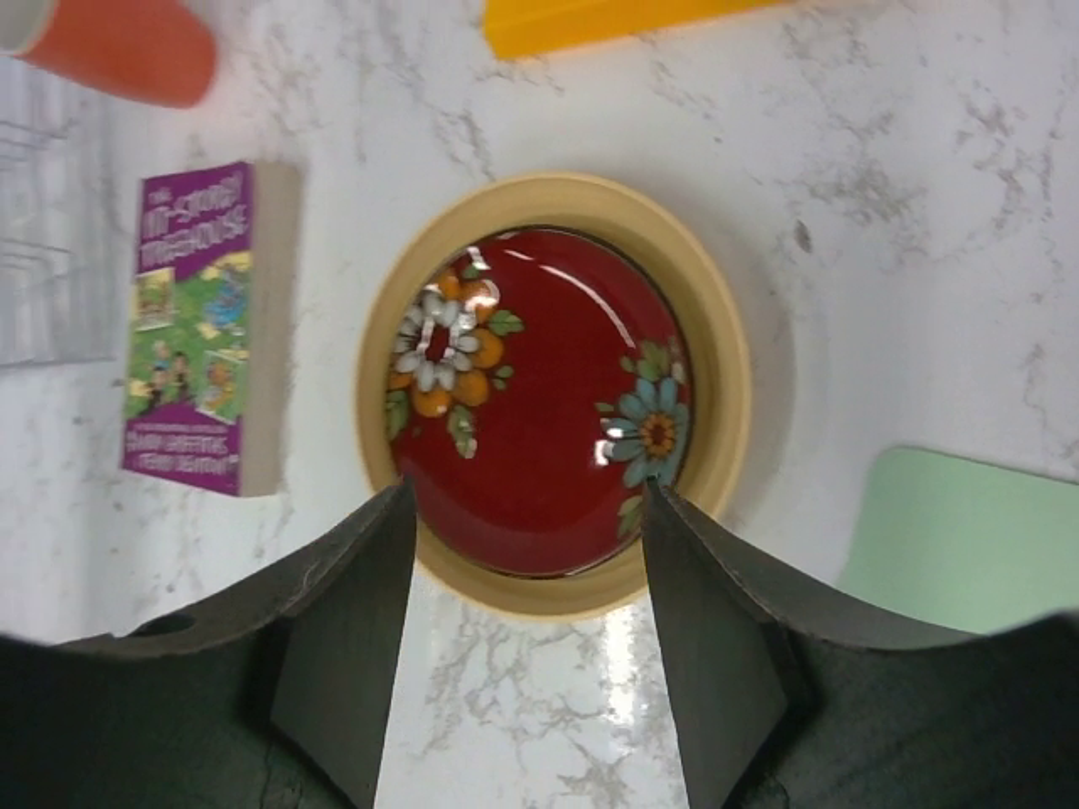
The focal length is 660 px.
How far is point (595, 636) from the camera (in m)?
0.304
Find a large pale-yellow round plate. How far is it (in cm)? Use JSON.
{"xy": [597, 206], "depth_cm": 28.5}
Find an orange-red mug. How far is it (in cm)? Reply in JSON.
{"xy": [147, 51], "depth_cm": 39.5}
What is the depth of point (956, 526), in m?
0.237
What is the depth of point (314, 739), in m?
0.081
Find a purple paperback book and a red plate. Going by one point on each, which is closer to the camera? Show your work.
Purple paperback book: pixel (186, 396), depth ~ 40.9 cm
Red plate: pixel (542, 396), depth ~ 30.5 cm
Comparison: 30.5 < 40.9
Closer to the camera: red plate
